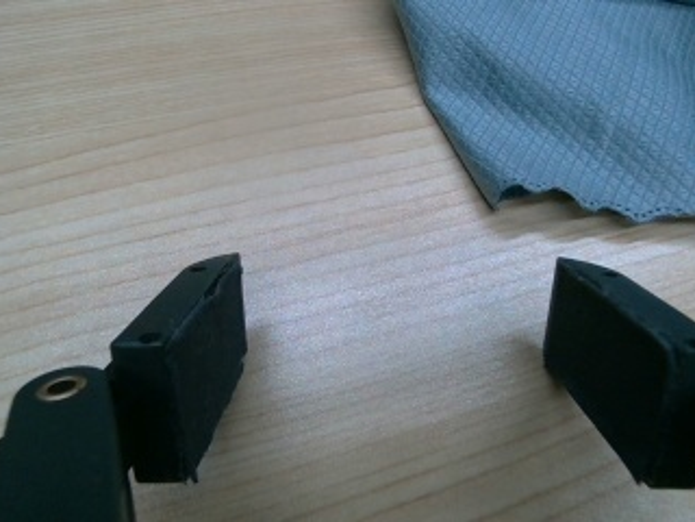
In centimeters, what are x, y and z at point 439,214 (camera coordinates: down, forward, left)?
(-1.2, 12.2, -2.4)

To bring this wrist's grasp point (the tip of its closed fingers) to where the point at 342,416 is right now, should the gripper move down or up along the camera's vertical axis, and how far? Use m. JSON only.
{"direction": "down", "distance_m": 0.024}

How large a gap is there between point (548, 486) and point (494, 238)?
0.057 metres

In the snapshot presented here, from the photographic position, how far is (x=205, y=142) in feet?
0.443

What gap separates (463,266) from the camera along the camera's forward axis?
0.376 ft

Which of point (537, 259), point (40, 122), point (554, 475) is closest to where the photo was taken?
point (554, 475)

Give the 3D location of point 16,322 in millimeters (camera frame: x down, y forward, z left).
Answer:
(14, 107, 76)

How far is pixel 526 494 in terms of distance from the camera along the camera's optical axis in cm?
9.0

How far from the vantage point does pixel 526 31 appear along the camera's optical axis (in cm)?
14.3

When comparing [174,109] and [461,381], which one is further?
[174,109]

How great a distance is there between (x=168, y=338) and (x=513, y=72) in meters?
0.122

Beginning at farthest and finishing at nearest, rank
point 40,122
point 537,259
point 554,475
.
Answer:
point 40,122, point 537,259, point 554,475

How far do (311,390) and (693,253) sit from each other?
0.100 metres

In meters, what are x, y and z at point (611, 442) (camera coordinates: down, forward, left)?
(0.029, 0.073, -0.041)

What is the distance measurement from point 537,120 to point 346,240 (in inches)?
2.69

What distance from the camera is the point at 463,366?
10.2 cm

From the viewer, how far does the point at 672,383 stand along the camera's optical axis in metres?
0.061

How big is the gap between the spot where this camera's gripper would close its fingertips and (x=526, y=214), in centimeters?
4.2

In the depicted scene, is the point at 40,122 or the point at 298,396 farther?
the point at 40,122

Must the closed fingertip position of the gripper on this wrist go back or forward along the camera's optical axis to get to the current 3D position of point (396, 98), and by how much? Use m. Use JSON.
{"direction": "forward", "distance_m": 0.031}

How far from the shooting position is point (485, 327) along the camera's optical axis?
0.350ft

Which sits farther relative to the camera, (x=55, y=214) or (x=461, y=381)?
(x=55, y=214)

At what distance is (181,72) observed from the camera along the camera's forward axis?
0.150m

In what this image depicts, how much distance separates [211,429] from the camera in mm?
75

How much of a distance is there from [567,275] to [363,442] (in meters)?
0.050

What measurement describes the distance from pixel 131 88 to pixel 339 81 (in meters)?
0.065

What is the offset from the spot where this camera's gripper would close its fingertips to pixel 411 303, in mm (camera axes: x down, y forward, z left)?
(2, -4, -5)
